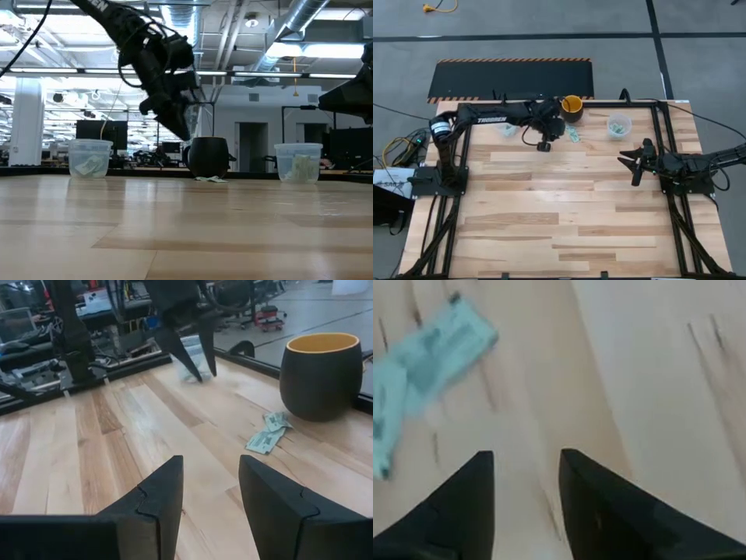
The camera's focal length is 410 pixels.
Checking: how far is the table @ column 656, row 355 from my camera right now in meters? Roughly is fine. Answer: 0.20 metres.
Are the camera and pixel column 447, row 349 less than 0.35 metres apart? Return a boolean. Answer: True
what depth is pixel column 519, row 551 at
[meters] Roughly is fine. Answer: 0.19 metres.
Pixel column 741, row 401 is how far from the camera in meters? Roughly is fine. Answer: 0.19 metres.
How far away from the viewer does pixel column 527, row 426 sit in meters? Roughly is fine. Answer: 0.20 metres.
how far away is pixel column 523, row 504 from the camera in this shot
[meters] Roughly is fine. Answer: 0.19 metres.
Can you tell if pixel column 569, row 394 is closer to the camera than pixel column 591, row 468? Return a boolean. Answer: False
